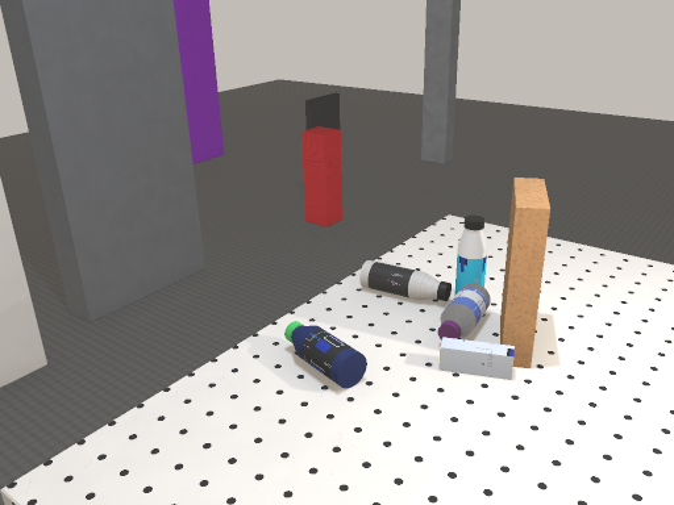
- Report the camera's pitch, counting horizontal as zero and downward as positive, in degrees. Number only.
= 24
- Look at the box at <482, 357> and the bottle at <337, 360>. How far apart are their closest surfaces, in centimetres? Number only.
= 9.7
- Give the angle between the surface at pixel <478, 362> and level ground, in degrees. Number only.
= 90
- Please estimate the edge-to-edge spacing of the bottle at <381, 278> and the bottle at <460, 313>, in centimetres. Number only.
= 1.9
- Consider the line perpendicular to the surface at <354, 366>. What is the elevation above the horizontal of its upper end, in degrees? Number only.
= 0
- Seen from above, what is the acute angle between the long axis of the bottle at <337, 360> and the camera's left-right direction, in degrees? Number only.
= 51
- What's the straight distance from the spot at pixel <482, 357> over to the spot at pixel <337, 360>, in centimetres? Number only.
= 18.7
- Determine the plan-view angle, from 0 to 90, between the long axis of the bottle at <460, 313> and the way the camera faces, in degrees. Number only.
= 30
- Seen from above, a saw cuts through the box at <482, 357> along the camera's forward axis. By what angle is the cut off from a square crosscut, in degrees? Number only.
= 16
